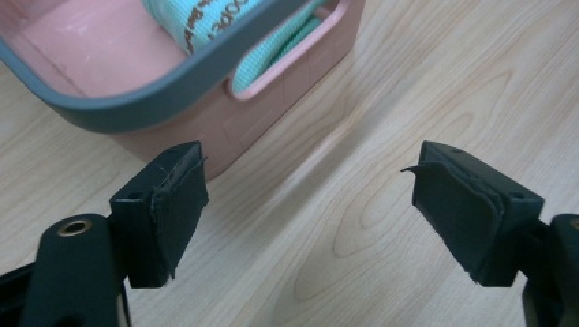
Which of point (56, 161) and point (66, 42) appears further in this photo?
point (66, 42)

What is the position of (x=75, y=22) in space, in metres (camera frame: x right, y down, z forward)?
(-0.180, -0.119, 0.247)

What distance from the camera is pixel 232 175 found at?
0.180 meters

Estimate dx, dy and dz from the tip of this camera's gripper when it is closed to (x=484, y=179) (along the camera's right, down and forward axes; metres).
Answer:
(0.041, 0.002, -0.035)

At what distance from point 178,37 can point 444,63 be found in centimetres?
18.4

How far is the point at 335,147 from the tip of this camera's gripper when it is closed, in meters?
0.076

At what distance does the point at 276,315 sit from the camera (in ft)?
0.479

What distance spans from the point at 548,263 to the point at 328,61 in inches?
6.45

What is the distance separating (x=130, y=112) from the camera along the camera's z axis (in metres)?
0.098

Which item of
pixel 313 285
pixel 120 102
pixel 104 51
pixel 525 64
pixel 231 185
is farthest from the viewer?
pixel 104 51

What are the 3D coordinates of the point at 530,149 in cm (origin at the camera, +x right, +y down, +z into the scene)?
(14.5, -0.9, 17.6)

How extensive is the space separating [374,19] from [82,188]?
0.781 feet

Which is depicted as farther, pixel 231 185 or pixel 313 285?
pixel 231 185

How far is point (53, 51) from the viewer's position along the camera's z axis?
0.234 meters

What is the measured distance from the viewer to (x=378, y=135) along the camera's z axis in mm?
186

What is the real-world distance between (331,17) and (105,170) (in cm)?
16.4

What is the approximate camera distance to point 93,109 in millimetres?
94

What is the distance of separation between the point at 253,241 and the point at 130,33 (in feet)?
0.655

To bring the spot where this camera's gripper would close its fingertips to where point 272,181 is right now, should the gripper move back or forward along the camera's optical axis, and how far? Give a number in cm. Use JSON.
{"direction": "forward", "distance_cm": 6.5}

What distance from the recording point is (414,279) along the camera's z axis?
0.489 feet

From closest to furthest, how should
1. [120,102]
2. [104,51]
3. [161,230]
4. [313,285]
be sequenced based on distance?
[161,230], [120,102], [313,285], [104,51]

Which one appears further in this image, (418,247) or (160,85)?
(418,247)

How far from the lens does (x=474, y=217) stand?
0.249 feet

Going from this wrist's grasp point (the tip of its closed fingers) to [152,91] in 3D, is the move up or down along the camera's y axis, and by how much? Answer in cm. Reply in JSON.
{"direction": "up", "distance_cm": 2.5}

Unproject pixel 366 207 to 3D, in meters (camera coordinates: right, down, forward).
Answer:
(0.043, 0.025, 0.166)

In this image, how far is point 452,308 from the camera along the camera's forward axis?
0.143 metres

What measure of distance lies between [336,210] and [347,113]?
6.6cm
